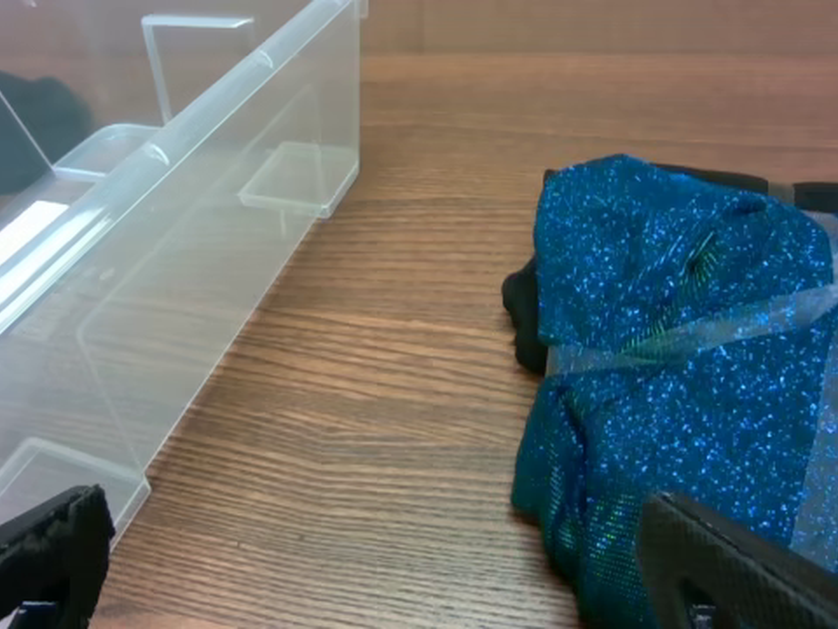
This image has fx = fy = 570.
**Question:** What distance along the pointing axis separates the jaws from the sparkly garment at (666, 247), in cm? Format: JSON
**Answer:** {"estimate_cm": 13.0}

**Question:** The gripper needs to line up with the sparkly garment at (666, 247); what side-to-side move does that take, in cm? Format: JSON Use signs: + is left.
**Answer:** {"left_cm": -10.8}

